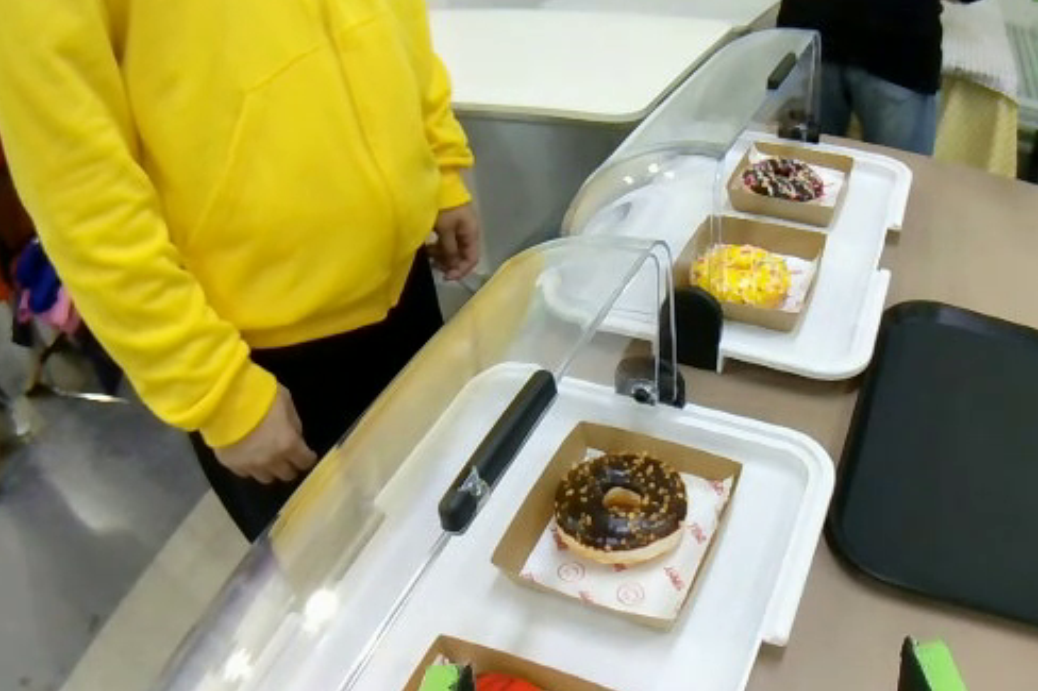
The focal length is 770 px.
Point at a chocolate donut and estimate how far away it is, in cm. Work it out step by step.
Location: (617, 502)
Opposite edges: (556, 509), (685, 509)
Apparent size = 685 − 556 = 129 px
Real size ≈ 8.9 cm
Depth = focal length × real size ÷ apparent size = 770 × 8.9 ÷ 129 = 53.1 cm
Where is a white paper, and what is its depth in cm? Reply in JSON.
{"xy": [651, 592], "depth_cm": 50.4}
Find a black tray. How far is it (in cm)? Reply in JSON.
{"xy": [992, 475], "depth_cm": 57.4}
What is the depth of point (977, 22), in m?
1.444
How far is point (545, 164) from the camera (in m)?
1.380
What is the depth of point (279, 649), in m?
0.460
